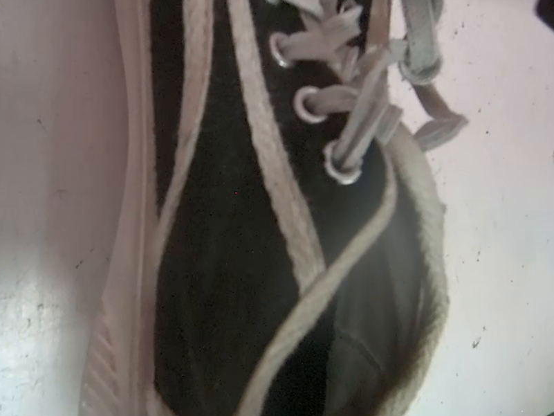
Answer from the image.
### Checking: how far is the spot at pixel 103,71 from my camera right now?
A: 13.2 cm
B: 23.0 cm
A: 13.2 cm

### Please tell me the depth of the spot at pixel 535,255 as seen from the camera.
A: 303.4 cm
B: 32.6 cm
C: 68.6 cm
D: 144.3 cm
B: 32.6 cm

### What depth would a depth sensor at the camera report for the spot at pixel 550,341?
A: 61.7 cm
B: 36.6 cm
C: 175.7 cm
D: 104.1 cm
B: 36.6 cm

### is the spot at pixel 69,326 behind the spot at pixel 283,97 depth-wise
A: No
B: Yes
B: Yes

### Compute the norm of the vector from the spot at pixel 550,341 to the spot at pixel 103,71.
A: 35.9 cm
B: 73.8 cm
A: 35.9 cm

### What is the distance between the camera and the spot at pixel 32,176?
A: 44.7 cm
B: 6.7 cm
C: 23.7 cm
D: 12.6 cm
D: 12.6 cm

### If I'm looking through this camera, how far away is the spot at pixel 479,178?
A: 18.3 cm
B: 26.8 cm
B: 26.8 cm

